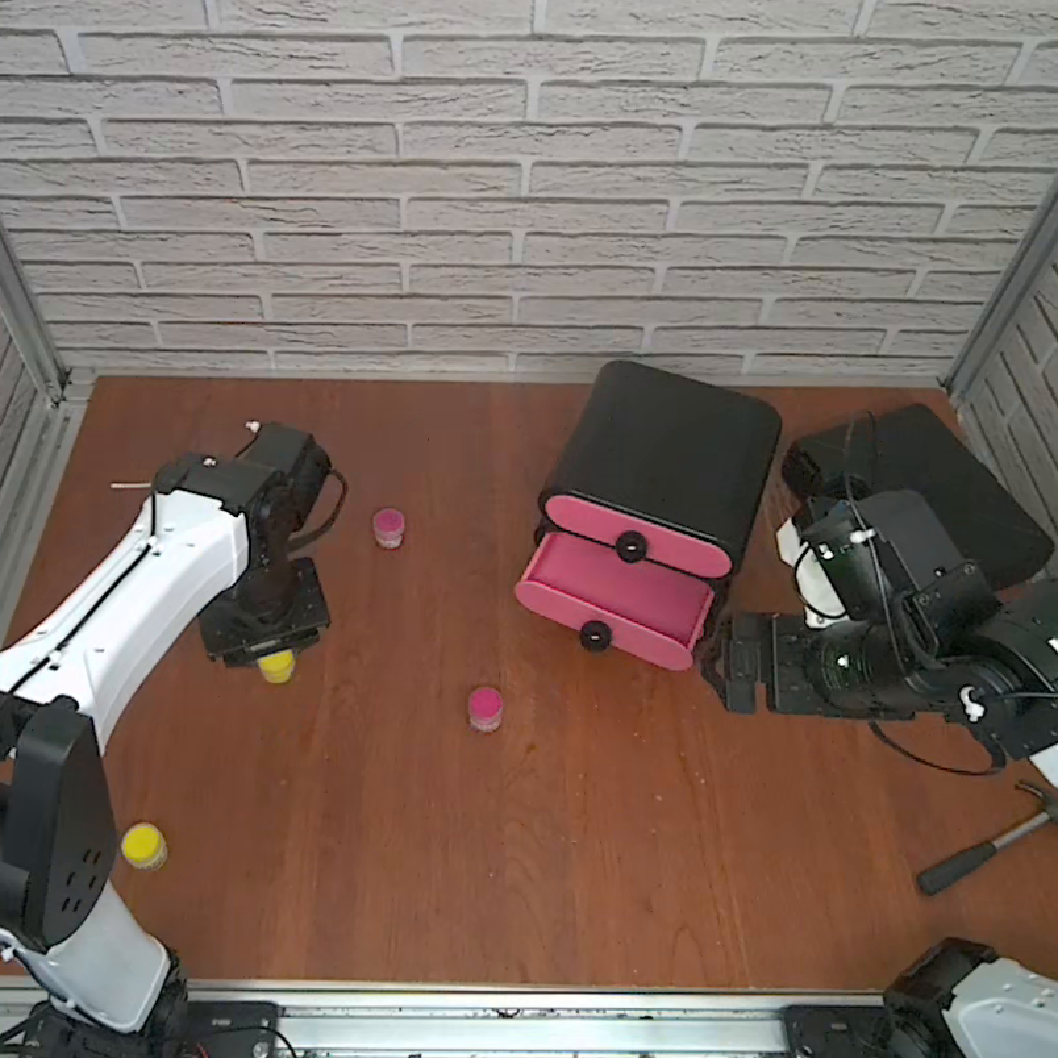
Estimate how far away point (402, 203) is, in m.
1.070
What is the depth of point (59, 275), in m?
1.149
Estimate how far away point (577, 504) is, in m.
0.889
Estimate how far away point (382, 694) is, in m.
0.966
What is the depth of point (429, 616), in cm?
101.6
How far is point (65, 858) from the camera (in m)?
0.453
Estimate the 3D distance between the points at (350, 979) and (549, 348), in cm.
76.1
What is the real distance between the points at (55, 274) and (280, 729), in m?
0.623
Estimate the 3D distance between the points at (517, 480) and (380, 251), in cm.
31.5
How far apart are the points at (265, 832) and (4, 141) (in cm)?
75.9
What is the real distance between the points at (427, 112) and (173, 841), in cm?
75.3
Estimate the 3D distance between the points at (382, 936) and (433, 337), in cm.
70.3
